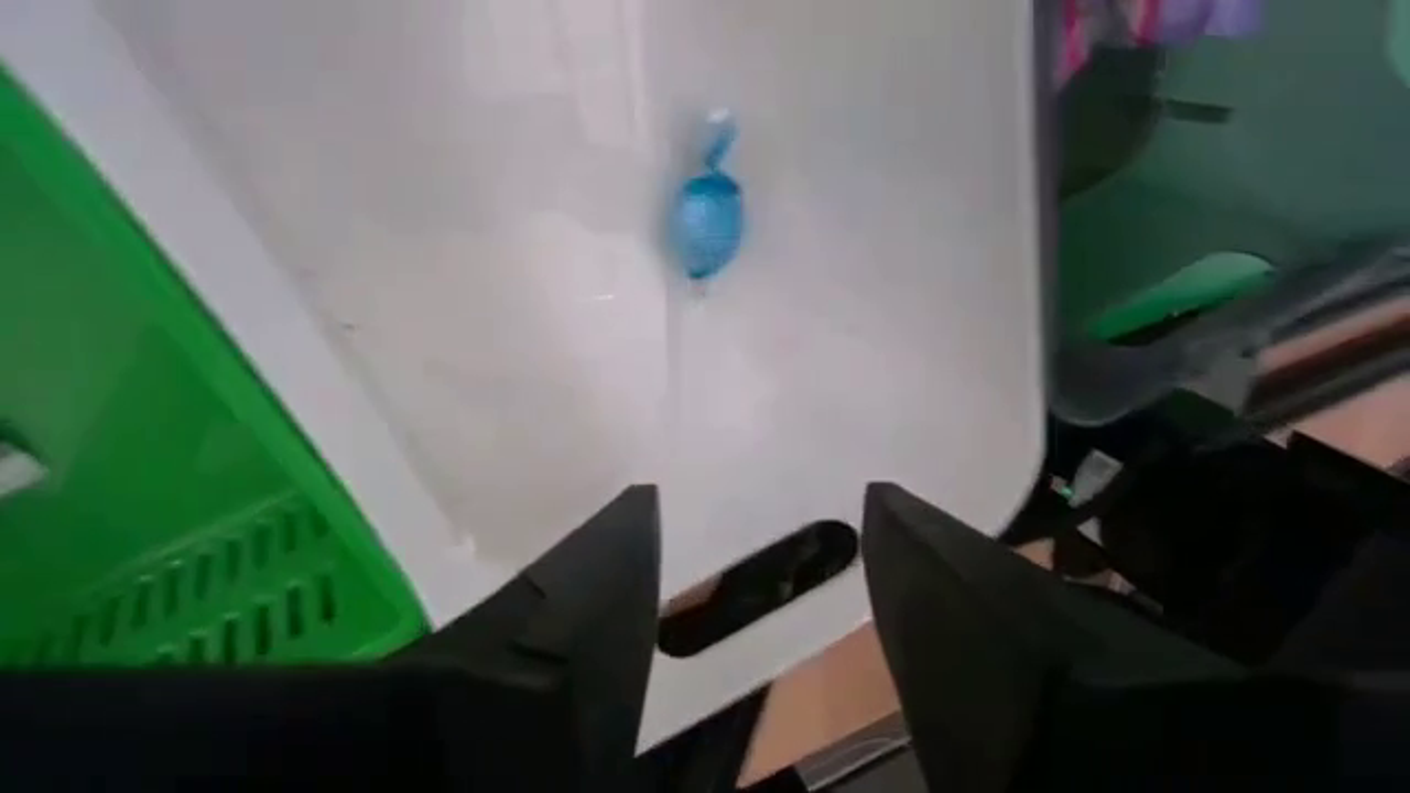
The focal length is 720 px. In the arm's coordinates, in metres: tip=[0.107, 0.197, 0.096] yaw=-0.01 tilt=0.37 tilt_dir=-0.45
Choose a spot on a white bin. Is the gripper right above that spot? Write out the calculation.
White bin: at (529, 331)
Going straight down, the gripper lands at: (621, 297)
Error right in the picture ≈ -0.024 m
Error up in the picture ≈ -0.006 m
Picture right, in the arm's axes = (cos(yaw), sin(yaw)) = (cos(-0.01), sin(-0.01)) = (1.000, -0.010)
Picture up, in the arm's axes = (-sin(yaw), cos(yaw)) = (0.010, 1.000)
Move = error right × picture right + error up × picture up = -0.024 × (1.000, -0.010) + (-0.006) × (0.010, 1.000) = (-0.024, -0.006) m
Goal = tip + move = (0.107, 0.197) + (-0.024, -0.006) = (0.083, 0.191) m
Distance to move = √((-0.024)² + (-0.006)²) = 0.025 m
Lined up (within 0.02 m)? 0.025 ≥ 0.02, so no
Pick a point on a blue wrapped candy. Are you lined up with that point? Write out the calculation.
Blue wrapped candy: at (706, 216)
Going straight down, the gripper lands at: (621, 297)
Error right in the picture ≈ 0.021 m
Error up in the picture ≈ 0.021 m
Picture right, in the arm's axes = (cos(yaw), sin(yaw)) = (cos(-0.01), sin(-0.01)) = (1.000, -0.010)
Picture up, in the arm's axes = (-sin(yaw), cos(yaw)) = (0.010, 1.000)
Move = error right × picture right + error up × picture up = 0.021 × (1.000, -0.010) + 0.021 × (0.010, 1.000) = (0.021, 0.021) m
Goal = tip + move = (0.107, 0.197) + (0.021, 0.021) = (0.128, 0.218) m
Distance to move = √(0.021² + 0.021²) = 0.030 m
Lined up (within 0.02 m)? 0.030 ≥ 0.02, so no
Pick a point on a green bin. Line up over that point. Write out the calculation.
Green bin: at (153, 553)
Going straight down, the gripper lands at: (621, 297)
Error right in the picture ≈ -0.120 m
Error up in the picture ≈ -0.048 m
Picture right, in the arm's axes = (cos(yaw), sin(yaw)) = (cos(-0.01), sin(-0.01)) = (1.000, -0.010)
Picture up, in the arm's axes = (-sin(yaw), cos(yaw)) = (0.010, 1.000)
Move = error right × picture right + error up × picture up = -0.120 × (1.000, -0.010) + (-0.048) × (0.010, 1.000) = (-0.120, -0.047) m
Goal = tip + move = (0.107, 0.197) + (-0.120, -0.047) = (-0.013, 0.150) m
Distance to move = √((-0.120)² + (-0.047)²) = 0.129 m
Lined up before the move (within 0.02 m)? 0.129 ≥ 0.02, so no
